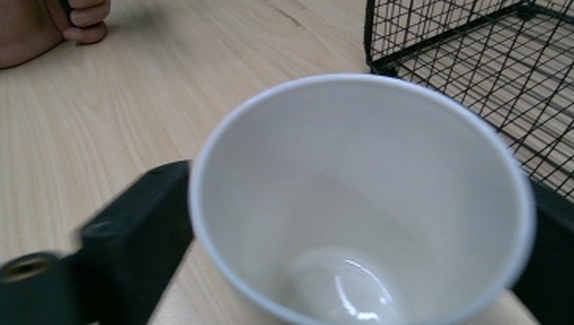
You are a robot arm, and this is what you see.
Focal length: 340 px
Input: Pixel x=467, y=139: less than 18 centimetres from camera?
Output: Yep.
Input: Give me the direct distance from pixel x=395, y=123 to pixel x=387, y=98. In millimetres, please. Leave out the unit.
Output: 9
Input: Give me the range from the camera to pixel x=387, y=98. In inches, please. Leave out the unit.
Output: 4.0
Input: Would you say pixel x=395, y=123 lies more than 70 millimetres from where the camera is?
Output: Yep.
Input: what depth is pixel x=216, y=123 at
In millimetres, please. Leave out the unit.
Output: 244
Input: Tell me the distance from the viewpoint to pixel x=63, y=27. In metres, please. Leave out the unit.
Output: 0.317
